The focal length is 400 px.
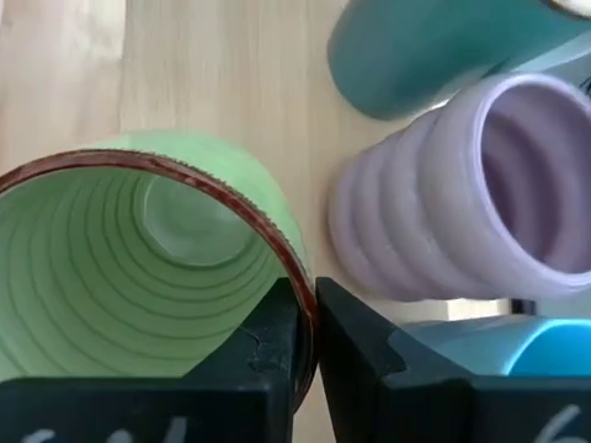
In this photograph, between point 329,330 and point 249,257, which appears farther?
point 249,257

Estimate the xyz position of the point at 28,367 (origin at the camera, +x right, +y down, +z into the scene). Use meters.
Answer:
(-0.075, 0.041, 0.108)

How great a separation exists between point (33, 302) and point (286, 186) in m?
0.141

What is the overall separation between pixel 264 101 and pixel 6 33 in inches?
9.78

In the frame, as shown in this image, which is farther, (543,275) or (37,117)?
(37,117)

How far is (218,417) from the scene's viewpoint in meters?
0.036

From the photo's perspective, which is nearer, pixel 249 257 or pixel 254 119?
pixel 249 257

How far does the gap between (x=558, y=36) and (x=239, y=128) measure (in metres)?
0.146

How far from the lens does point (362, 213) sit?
0.616ft

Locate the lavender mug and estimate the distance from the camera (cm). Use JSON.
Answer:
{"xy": [484, 196], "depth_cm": 13.6}

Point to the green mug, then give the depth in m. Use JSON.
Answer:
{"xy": [113, 266], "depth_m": 0.138}

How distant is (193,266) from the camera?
154 mm

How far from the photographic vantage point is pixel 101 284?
13.3 centimetres

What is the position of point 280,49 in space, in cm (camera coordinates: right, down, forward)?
(-0.9, -10.2, 24.0)

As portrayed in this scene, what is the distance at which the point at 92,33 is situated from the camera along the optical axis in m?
0.341

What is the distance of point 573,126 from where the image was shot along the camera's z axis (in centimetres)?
16.7

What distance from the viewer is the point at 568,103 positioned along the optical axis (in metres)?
0.163

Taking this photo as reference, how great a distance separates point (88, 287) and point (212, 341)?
0.045m

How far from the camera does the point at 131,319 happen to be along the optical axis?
0.134 meters
